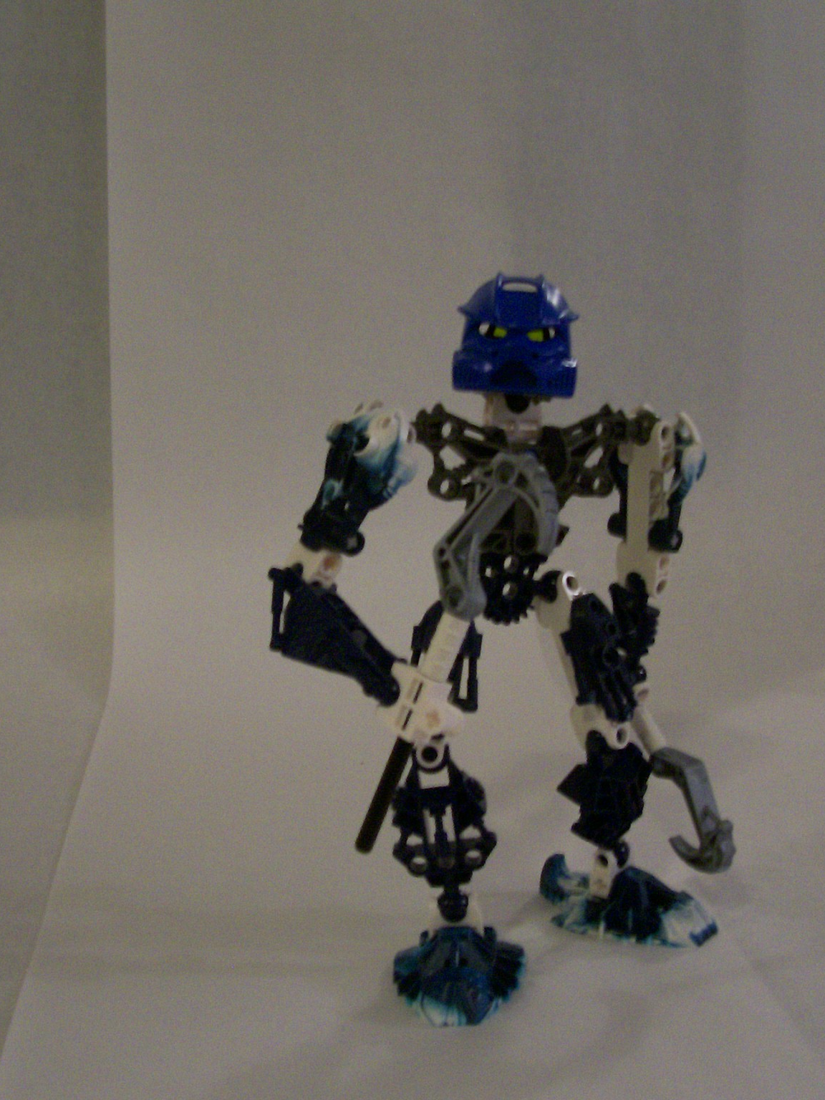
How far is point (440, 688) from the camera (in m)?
0.36
